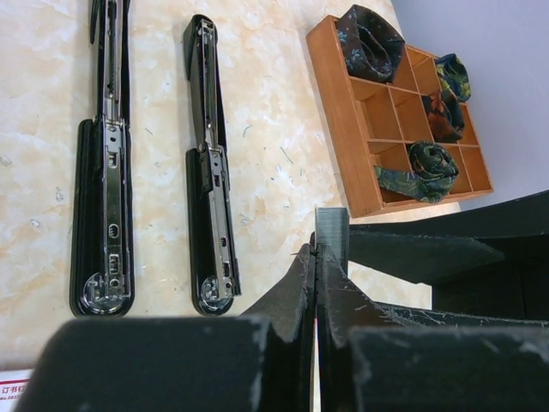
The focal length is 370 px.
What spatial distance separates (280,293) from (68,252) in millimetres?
240

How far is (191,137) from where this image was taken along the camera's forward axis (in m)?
0.365

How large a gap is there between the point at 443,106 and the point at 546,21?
0.232 metres

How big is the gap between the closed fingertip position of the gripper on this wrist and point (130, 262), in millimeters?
190

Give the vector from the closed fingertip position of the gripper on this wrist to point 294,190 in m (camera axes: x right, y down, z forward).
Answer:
(0.007, -0.036, 0.274)

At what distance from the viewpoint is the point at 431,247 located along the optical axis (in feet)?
0.485

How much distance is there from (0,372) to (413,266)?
0.803ft

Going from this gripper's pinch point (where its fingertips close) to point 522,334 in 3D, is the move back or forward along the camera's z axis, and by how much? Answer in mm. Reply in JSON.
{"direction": "back", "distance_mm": 118}

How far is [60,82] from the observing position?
31.1 centimetres

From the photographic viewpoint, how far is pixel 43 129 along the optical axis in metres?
0.295

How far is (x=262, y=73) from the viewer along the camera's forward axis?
0.442 metres

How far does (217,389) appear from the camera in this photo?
3.1cm

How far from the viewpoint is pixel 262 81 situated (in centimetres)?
43.7

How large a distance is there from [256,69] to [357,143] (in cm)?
14.9

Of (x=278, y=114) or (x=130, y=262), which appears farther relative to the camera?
(x=278, y=114)

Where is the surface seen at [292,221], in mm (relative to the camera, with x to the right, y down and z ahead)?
(21, 16, 410)

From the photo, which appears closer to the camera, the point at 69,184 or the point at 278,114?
the point at 69,184

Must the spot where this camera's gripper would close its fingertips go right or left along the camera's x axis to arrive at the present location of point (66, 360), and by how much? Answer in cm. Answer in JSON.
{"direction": "left", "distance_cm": 3.5}

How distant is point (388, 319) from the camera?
7.5 centimetres

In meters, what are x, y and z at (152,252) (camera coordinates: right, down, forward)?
(-0.099, 0.038, 0.316)

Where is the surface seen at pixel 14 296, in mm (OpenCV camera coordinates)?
(-168, 59, 259)

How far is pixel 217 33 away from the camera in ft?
1.371

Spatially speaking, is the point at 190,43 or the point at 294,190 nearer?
the point at 190,43

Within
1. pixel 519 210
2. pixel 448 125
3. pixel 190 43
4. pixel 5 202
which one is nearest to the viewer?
pixel 519 210

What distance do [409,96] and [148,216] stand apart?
0.422 metres

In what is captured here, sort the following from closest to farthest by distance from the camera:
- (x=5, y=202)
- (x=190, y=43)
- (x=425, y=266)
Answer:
(x=425, y=266), (x=5, y=202), (x=190, y=43)

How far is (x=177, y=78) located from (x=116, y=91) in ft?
0.260
